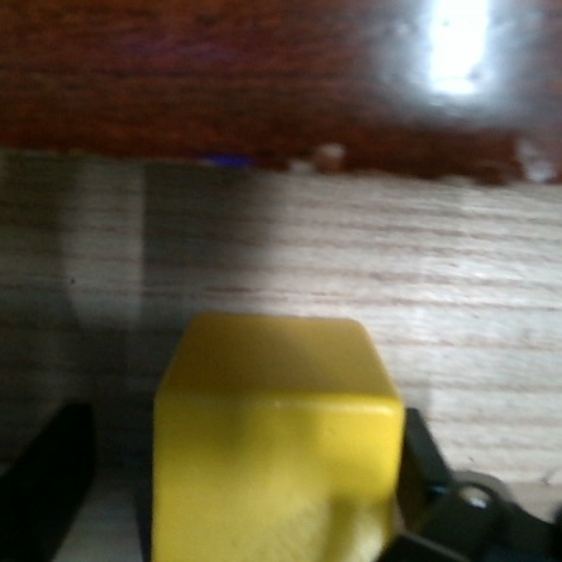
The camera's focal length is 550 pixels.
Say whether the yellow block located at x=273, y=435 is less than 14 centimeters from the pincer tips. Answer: yes
